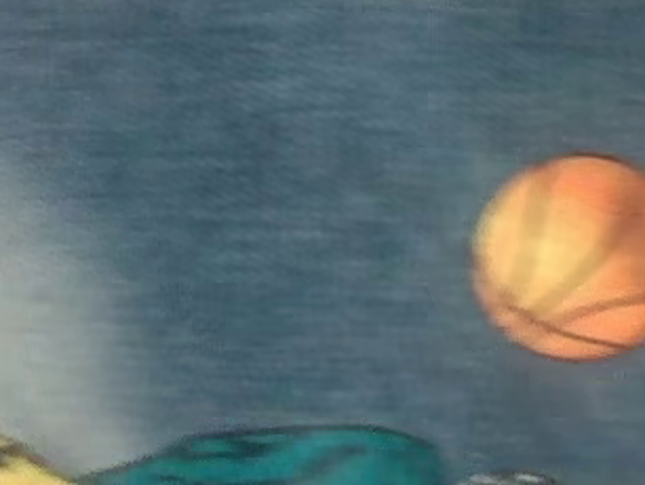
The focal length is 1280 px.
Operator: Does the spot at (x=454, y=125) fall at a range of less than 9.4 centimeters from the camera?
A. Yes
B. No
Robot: B. No
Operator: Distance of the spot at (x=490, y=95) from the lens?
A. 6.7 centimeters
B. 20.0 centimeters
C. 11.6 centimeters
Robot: B. 20.0 centimeters
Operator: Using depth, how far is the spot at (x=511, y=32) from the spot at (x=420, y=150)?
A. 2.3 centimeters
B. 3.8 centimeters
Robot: A. 2.3 centimeters
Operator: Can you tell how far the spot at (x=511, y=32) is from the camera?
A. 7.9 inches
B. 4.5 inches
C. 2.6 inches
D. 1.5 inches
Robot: A. 7.9 inches
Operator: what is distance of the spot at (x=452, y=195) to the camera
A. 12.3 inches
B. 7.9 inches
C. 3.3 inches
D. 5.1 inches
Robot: B. 7.9 inches
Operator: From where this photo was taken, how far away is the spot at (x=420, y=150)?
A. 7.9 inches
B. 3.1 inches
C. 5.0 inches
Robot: A. 7.9 inches
